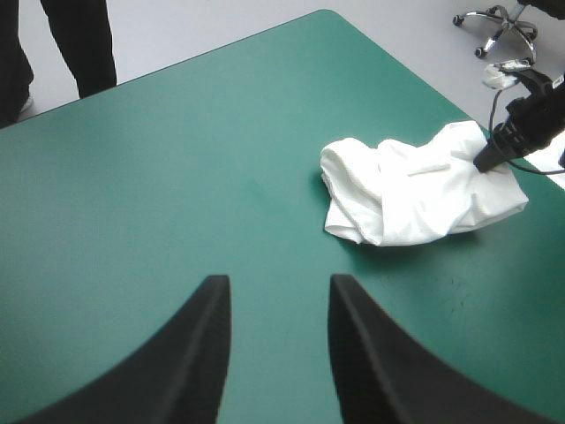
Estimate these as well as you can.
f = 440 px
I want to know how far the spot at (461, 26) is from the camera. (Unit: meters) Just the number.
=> 2.438
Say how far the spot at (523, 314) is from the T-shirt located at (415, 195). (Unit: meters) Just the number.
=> 0.213
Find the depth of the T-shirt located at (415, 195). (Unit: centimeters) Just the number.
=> 56.0
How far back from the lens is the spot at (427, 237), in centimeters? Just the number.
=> 54.8
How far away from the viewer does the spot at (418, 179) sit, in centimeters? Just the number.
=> 58.5
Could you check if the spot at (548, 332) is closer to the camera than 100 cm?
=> yep
